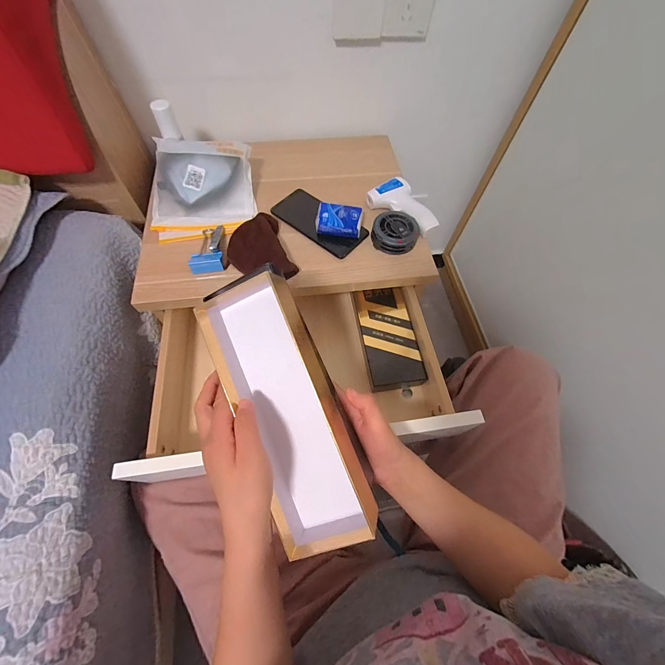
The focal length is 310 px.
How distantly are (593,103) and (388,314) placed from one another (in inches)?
18.79

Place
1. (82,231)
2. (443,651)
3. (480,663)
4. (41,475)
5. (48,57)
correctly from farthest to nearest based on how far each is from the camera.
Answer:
(82,231)
(48,57)
(41,475)
(443,651)
(480,663)

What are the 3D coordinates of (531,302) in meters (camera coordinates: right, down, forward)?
(0.497, -0.075, 0.769)

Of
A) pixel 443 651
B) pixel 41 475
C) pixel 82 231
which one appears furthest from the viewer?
pixel 82 231

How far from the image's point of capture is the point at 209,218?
0.555 meters

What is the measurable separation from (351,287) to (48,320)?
0.443 metres

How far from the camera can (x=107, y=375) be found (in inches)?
17.60

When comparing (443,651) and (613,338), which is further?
(613,338)

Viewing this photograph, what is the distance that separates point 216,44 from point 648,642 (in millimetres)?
893

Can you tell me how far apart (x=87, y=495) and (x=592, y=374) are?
0.916 metres

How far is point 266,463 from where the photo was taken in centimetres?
27.5

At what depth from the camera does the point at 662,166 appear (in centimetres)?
41.5

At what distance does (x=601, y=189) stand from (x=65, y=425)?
883 millimetres

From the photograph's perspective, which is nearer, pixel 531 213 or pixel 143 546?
pixel 143 546

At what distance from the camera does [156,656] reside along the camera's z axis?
0.453 meters

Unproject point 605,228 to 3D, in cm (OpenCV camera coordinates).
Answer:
(47.9, -18.3, 53.8)

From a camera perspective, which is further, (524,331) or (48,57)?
(524,331)

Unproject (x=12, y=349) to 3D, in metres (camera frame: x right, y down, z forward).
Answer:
(-0.423, 0.022, 0.406)

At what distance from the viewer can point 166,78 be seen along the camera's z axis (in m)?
0.571

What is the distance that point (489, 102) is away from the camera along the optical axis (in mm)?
726

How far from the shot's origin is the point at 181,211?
0.549 metres

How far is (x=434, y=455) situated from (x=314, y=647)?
0.319m

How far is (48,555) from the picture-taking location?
0.332 m
